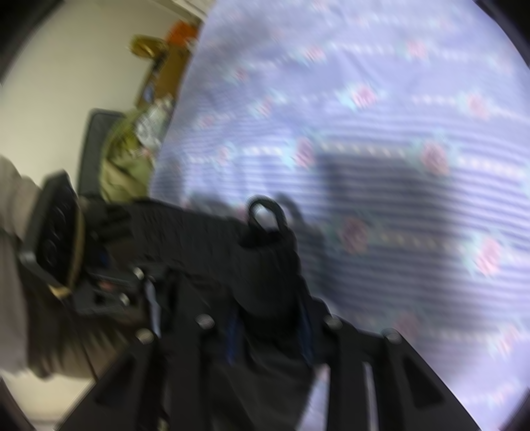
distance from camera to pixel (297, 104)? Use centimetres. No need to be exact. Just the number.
16

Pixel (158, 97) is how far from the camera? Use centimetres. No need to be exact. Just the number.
119

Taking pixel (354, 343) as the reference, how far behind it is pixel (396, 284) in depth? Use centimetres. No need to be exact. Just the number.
4

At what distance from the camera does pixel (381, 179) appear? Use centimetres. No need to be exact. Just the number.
12

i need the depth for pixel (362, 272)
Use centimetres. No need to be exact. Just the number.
12

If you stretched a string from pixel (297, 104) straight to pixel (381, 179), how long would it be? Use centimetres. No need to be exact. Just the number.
11

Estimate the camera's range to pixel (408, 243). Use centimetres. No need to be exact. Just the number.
10

